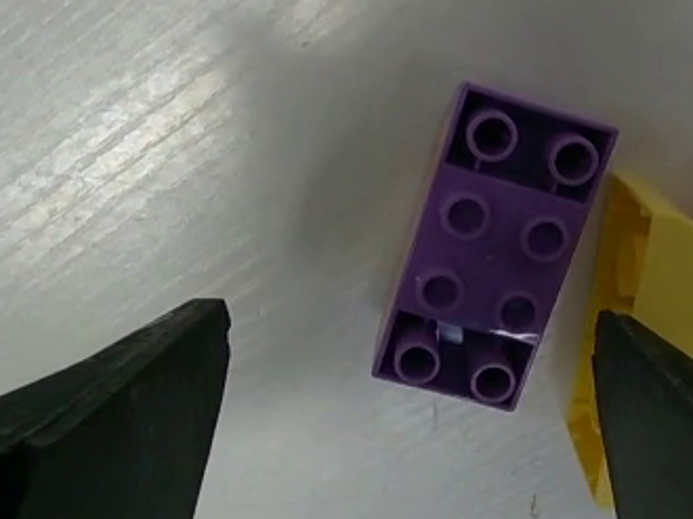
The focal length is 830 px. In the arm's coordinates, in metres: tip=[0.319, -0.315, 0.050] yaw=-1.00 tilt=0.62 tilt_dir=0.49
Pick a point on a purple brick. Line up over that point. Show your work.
Purple brick: at (519, 164)
Going straight down, the gripper lands at: (404, 297)
Gap right in the picture ≈ 0.022 m
Gap up in the picture ≈ 0.027 m
Picture right, in the arm's axes = (cos(yaw), sin(yaw)) = (cos(-1.00), sin(-1.00)) = (0.540, -0.841)
Picture up, in the arm's axes = (-sin(yaw), cos(yaw)) = (0.841, 0.540)
Move = gap right × picture right + gap up × picture up = 0.022 × (0.540, -0.841) + 0.027 × (0.841, 0.540) = (0.035, -0.004) m
Goal = tip + move = (0.319, -0.315) + (0.035, -0.004) = (0.354, -0.319) m
Length of the move = √(0.035² + (-0.004)²) = 0.035 m
Lined up already (within 0.02 m)? 0.035 ≥ 0.02, so no
